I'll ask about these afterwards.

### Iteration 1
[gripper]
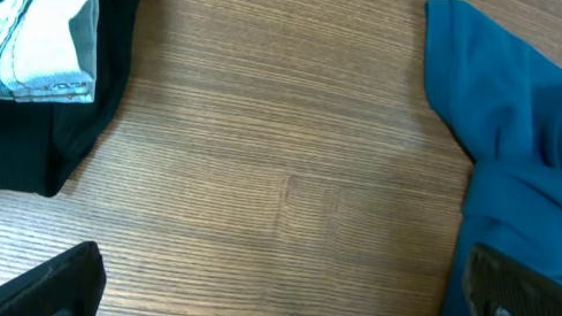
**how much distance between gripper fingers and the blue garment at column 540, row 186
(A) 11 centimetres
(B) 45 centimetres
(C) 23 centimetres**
C

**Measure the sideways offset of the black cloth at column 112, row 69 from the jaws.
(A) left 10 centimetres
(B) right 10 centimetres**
A

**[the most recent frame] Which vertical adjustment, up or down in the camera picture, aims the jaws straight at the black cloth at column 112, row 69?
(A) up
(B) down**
A

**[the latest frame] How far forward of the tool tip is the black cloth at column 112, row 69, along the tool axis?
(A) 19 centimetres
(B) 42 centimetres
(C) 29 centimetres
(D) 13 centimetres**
D


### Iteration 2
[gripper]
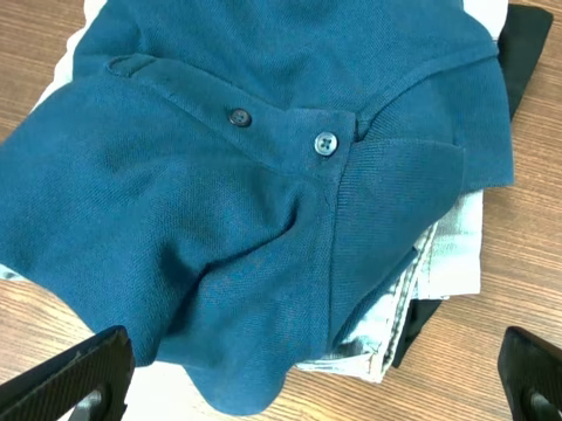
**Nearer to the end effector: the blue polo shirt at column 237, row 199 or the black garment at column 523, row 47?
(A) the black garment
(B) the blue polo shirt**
B


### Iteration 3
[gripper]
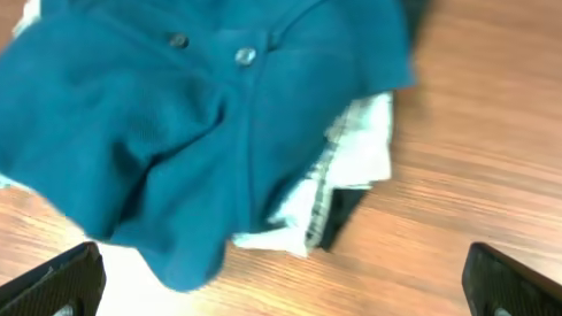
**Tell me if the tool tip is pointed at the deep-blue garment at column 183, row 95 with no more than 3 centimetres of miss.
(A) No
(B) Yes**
A


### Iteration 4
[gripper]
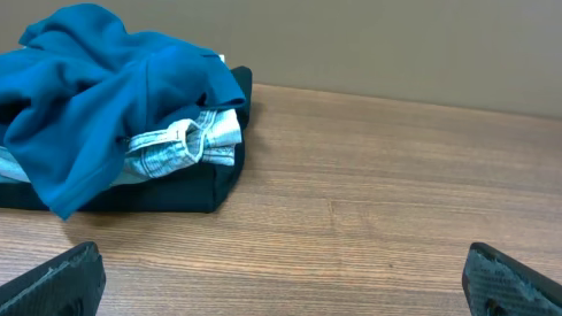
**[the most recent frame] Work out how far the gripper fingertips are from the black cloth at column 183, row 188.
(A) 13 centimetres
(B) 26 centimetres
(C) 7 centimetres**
B


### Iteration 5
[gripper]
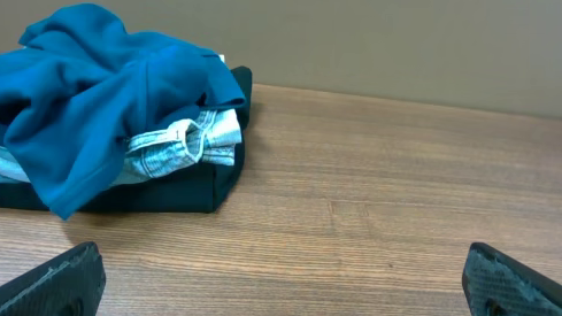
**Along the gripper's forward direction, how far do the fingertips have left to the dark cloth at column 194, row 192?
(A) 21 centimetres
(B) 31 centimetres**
A

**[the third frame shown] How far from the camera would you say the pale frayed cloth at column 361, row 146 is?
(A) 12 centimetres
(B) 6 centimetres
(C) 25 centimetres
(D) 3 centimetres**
C

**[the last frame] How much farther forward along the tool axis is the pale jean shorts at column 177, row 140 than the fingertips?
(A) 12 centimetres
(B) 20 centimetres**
B

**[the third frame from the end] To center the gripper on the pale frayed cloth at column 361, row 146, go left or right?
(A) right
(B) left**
A

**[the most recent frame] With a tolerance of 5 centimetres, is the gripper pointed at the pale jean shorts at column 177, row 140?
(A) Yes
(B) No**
B

